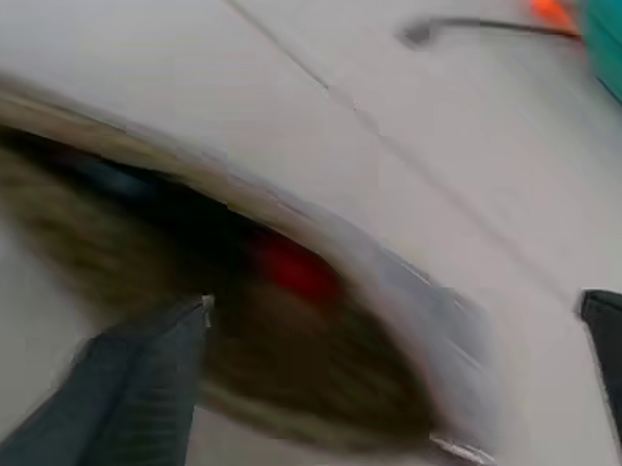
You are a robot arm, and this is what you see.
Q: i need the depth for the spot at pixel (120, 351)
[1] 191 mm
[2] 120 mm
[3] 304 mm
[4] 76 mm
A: 4
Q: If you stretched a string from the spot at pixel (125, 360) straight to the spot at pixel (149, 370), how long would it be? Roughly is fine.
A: 3 mm
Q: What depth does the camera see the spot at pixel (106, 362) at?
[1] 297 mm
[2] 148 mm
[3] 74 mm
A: 3
